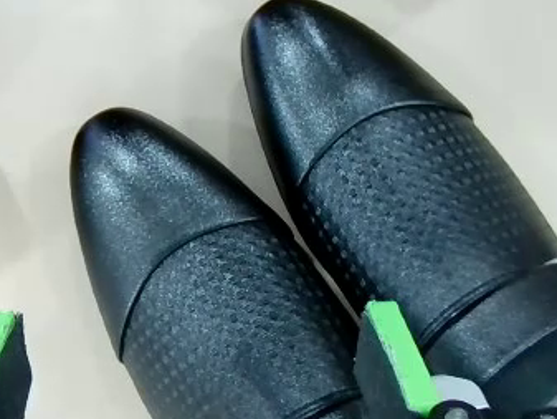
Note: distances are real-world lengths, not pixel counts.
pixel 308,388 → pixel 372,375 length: 5.5 centimeters
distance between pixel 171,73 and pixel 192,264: 9.6 centimeters
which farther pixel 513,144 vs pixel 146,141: Pixel 513,144
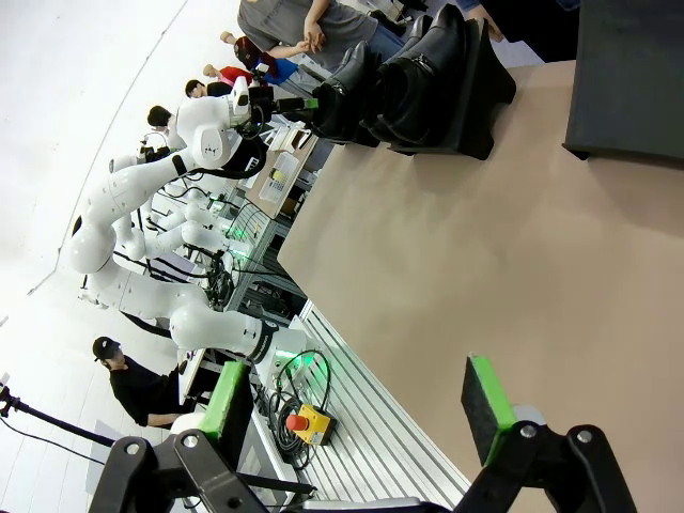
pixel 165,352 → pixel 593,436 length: 396.6 centimeters
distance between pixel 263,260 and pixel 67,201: 247.1 centimeters
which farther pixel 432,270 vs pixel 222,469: Pixel 432,270
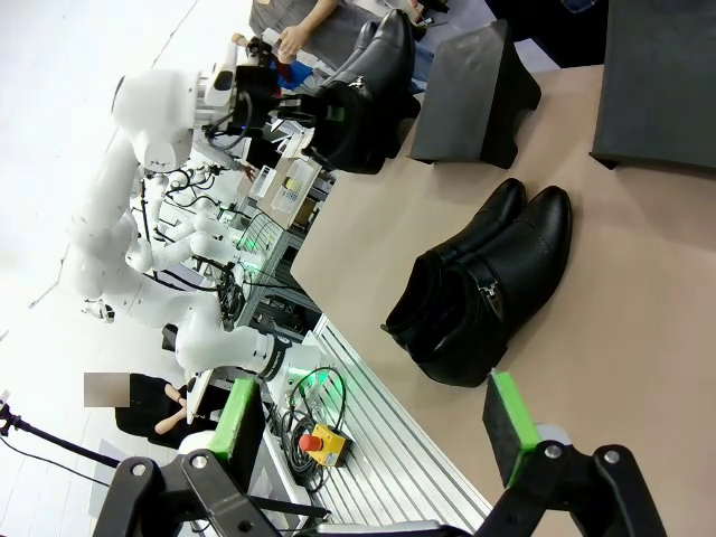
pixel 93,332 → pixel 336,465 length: 327.5 centimeters
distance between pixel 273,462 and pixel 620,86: 108.0 centimeters
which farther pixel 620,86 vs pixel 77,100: Pixel 77,100
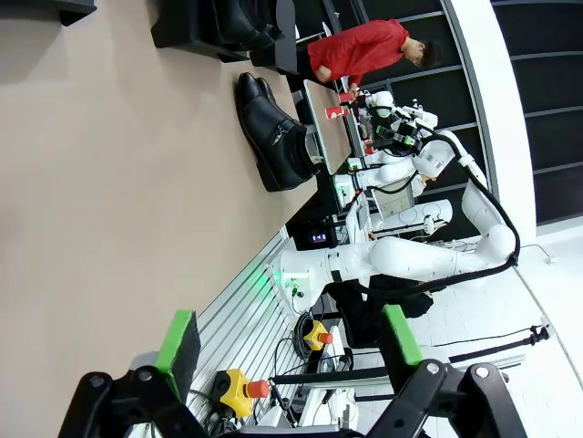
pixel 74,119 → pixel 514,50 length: 525.2 centimeters
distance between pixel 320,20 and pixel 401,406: 576.9 centimeters
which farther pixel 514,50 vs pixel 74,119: Pixel 514,50
